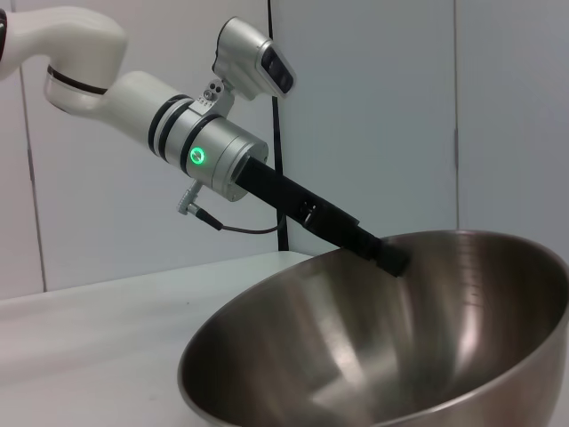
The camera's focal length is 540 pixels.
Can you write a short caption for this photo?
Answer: A silver and white robot arm with a black end piece reaches over a shiny metal bowl.
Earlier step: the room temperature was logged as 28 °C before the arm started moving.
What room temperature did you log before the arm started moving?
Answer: 28 °C
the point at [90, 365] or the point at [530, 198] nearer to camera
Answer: point at [90, 365]
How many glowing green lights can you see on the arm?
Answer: One
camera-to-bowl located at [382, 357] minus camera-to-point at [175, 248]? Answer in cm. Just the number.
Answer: -49.4
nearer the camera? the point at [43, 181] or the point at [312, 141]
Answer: point at [43, 181]
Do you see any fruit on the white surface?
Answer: No, there isn't any fruit on the white surface.
